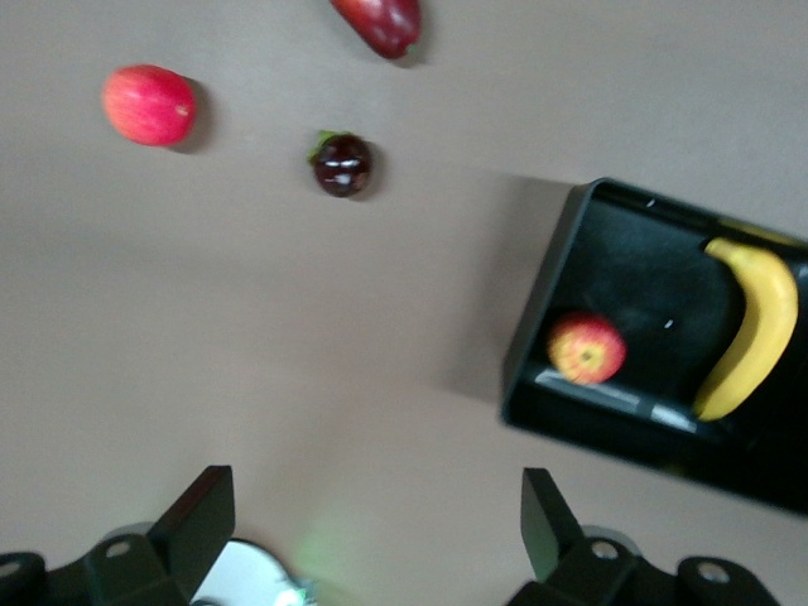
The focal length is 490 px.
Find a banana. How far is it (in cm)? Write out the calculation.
Pixel: (758, 331)
Edge pixels: (742, 402), (755, 246)
Span in the image = √((755 − 742)² + (402 − 246)²) = 157 px
Actual span ≈ 15.8 cm
Distance = focal length × actual span / span in the image = 490 × 15.8 / 157 = 49.3 cm
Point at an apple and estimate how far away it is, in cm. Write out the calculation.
Pixel: (586, 350)
Edge pixels: (557, 320), (612, 375)
Span in the image = √((612 − 557)² + (375 − 320)²) = 78 px
Actual span ≈ 7.4 cm
Distance = focal length × actual span / span in the image = 490 × 7.4 / 78 = 46.5 cm
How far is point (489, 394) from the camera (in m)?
0.571
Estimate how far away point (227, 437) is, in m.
0.624
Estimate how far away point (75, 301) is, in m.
0.588
